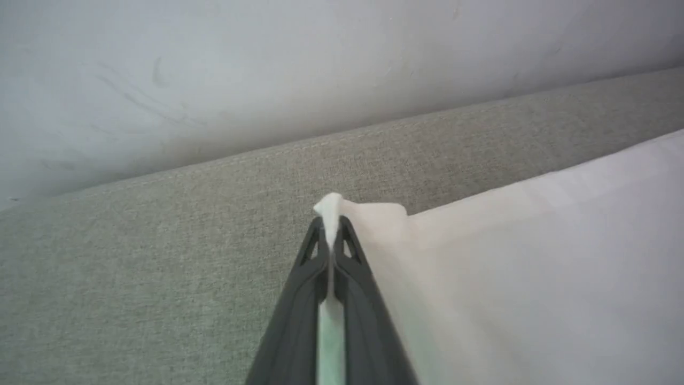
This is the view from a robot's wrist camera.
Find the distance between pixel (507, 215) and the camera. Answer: about 0.150 meters
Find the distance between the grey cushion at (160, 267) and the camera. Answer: about 0.156 meters
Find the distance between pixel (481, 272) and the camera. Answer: about 0.134 meters
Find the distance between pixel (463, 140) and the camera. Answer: about 0.177 meters
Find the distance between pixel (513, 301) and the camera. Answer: about 0.123 meters
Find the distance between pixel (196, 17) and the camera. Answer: about 0.158 meters
